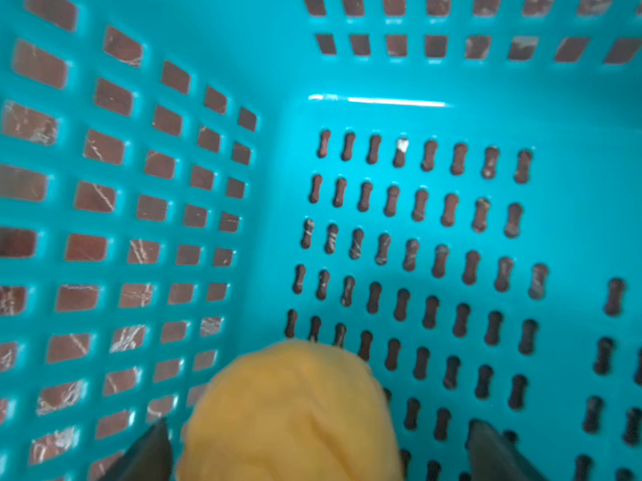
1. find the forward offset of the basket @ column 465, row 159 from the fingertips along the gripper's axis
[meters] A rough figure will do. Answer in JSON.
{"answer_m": 0.04}
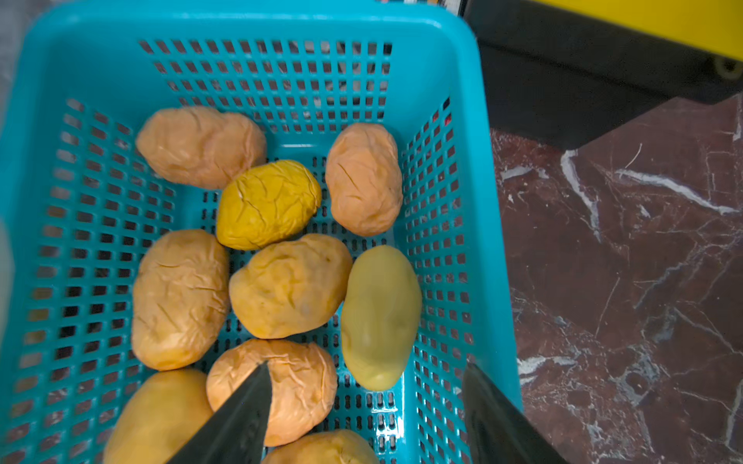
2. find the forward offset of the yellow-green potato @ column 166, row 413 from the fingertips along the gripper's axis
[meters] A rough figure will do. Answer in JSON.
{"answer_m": 0.03}
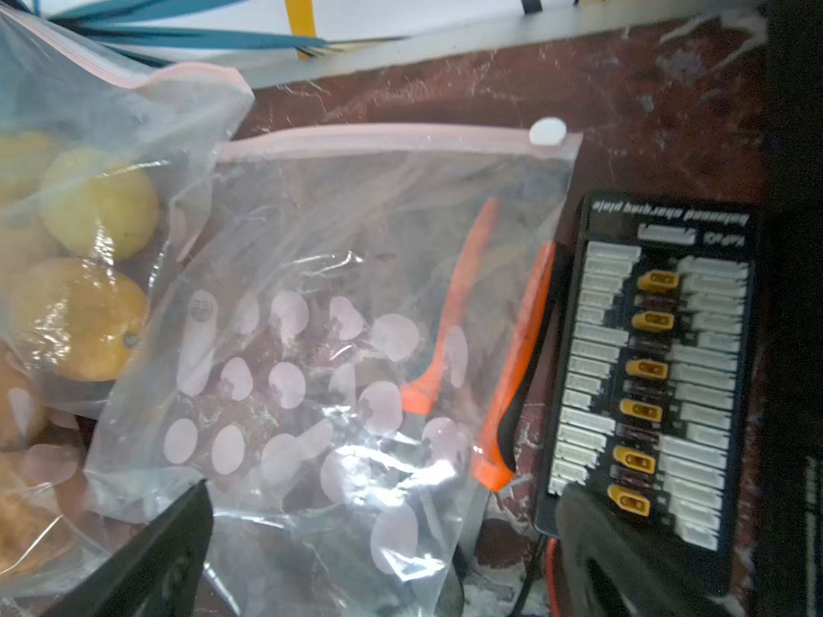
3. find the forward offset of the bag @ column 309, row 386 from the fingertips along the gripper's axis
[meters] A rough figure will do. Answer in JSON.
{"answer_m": 0.10}
